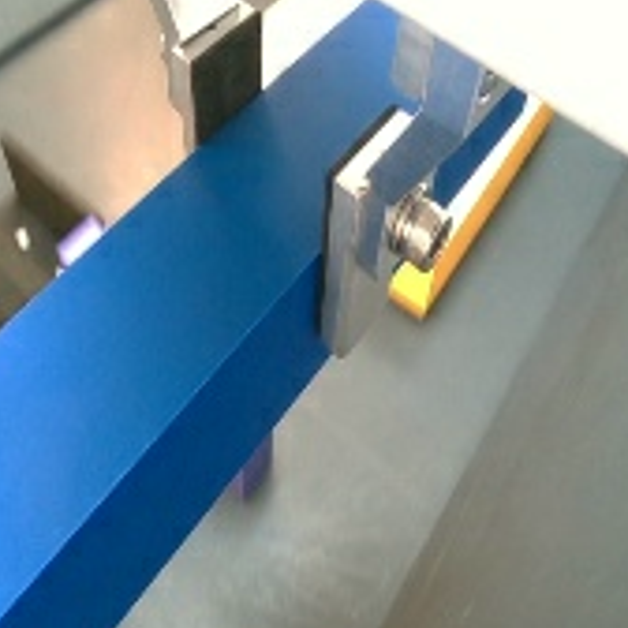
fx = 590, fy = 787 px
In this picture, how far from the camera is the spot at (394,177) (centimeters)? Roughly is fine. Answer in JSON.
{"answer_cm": 11}
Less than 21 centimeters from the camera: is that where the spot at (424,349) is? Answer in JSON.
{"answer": false}
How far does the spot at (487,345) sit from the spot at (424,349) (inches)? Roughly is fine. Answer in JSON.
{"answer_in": 2}
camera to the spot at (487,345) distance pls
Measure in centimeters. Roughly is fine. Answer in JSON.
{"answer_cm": 44}
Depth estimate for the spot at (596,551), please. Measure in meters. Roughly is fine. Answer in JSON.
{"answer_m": 0.27}
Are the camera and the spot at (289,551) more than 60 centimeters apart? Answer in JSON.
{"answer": false}
